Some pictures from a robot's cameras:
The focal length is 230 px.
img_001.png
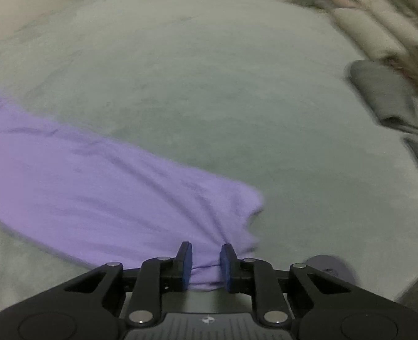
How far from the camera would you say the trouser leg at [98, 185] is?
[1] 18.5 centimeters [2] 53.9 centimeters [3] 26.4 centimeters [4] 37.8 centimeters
[1] 18.5 centimeters
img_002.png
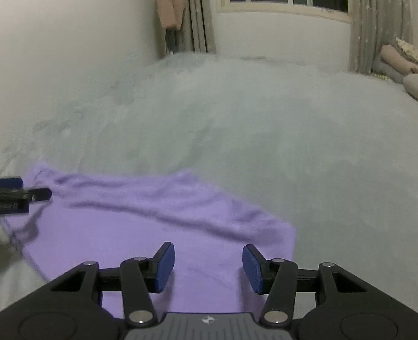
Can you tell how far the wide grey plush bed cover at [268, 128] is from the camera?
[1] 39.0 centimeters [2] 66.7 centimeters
[1] 39.0 centimeters
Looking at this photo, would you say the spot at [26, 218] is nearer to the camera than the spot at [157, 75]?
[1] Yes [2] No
[1] Yes
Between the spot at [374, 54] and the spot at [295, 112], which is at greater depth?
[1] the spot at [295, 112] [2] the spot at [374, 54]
[2] the spot at [374, 54]
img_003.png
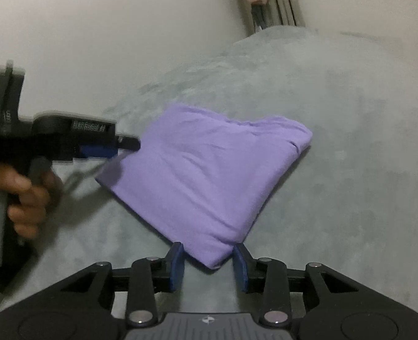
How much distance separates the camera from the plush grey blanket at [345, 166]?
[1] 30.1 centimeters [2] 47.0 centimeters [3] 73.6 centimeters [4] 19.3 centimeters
[4] 19.3 centimeters
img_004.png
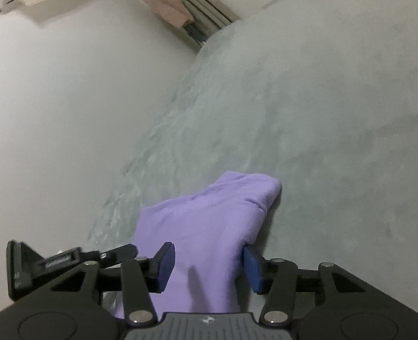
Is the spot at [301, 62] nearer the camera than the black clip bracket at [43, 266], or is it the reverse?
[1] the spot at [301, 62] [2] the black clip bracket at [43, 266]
[2] the black clip bracket at [43, 266]
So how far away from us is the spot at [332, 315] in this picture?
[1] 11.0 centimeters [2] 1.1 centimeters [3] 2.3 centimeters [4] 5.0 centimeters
[4] 5.0 centimeters
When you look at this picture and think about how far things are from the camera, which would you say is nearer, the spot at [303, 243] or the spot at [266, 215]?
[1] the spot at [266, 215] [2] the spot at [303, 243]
[2] the spot at [303, 243]
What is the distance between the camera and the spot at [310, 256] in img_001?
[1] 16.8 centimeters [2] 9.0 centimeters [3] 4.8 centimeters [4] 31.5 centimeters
[1] 16.8 centimeters
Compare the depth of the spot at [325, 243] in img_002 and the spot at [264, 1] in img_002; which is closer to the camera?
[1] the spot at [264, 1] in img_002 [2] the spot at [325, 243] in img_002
[2] the spot at [325, 243] in img_002
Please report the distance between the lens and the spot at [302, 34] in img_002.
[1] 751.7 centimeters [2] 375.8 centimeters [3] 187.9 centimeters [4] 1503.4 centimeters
[3] 187.9 centimeters
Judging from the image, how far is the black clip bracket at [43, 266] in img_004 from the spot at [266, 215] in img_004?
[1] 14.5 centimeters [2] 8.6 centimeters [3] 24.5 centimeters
[3] 24.5 centimeters
